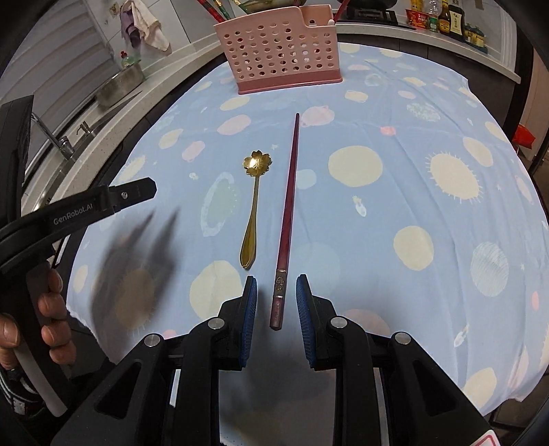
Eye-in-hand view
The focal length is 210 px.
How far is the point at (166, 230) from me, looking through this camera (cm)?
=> 19
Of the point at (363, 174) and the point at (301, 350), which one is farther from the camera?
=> point at (363, 174)
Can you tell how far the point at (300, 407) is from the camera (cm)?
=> 10
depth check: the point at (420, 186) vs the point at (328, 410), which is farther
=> point at (420, 186)
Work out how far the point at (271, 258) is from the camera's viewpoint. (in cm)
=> 15
